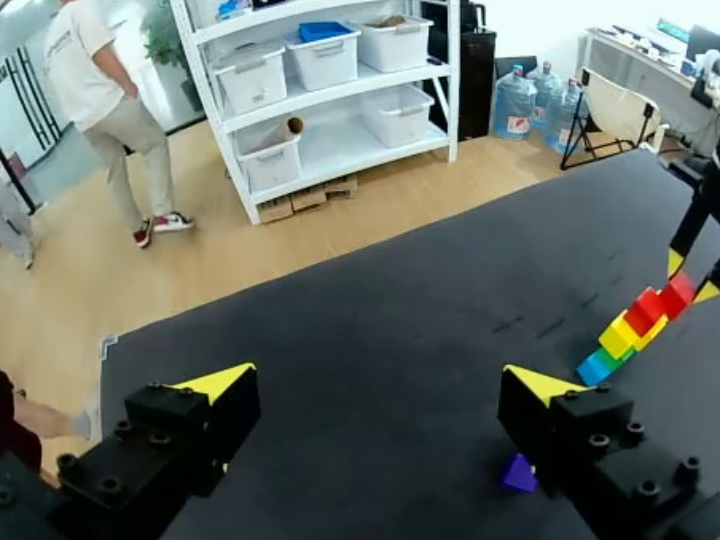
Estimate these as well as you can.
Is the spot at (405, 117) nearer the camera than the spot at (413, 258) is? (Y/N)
N
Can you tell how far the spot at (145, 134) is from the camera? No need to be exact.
1.2 meters
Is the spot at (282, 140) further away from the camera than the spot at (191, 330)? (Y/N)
Y
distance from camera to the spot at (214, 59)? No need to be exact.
1.2 meters
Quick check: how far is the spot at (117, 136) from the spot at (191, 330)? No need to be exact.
1.3 meters
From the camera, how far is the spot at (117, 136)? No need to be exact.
1.1 meters
